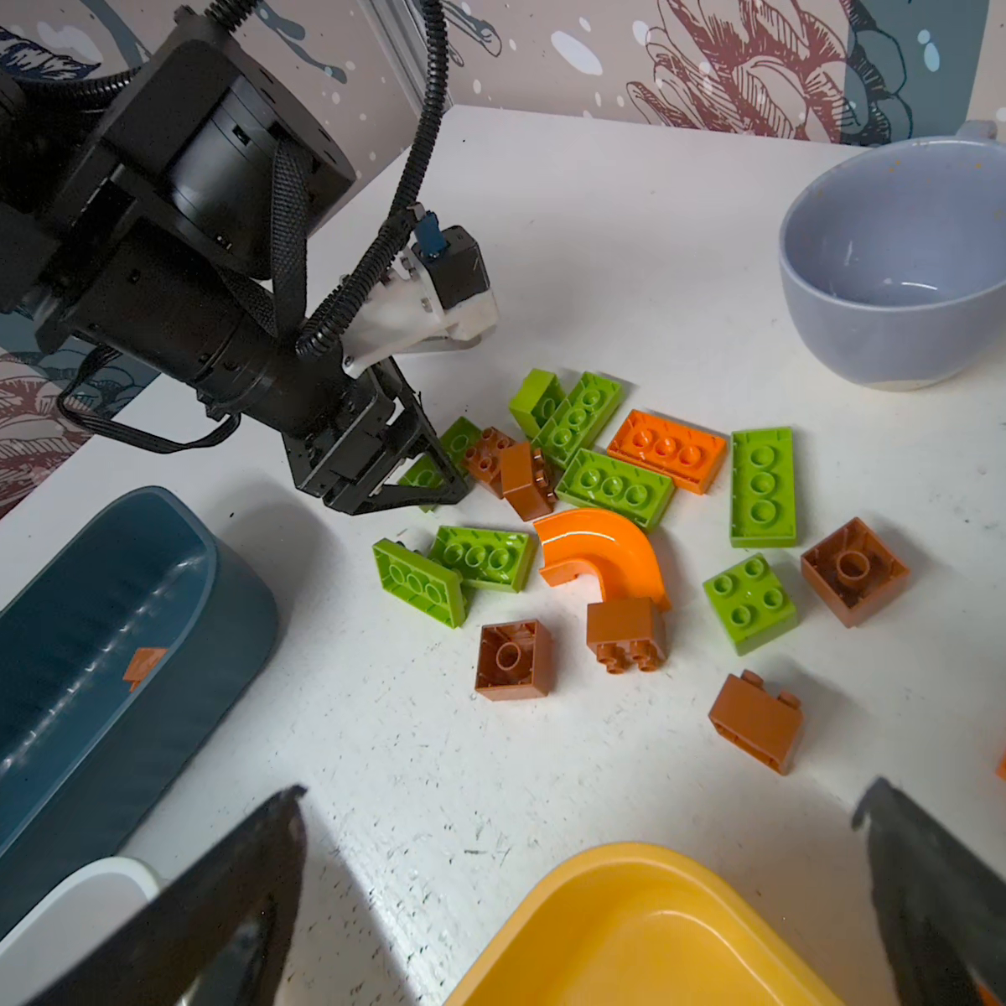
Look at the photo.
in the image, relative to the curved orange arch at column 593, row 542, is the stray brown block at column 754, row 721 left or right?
right
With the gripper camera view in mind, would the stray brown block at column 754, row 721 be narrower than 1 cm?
nope
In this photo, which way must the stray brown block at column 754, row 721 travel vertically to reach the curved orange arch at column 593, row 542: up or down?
up
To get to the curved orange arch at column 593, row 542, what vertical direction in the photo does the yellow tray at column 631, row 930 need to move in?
up
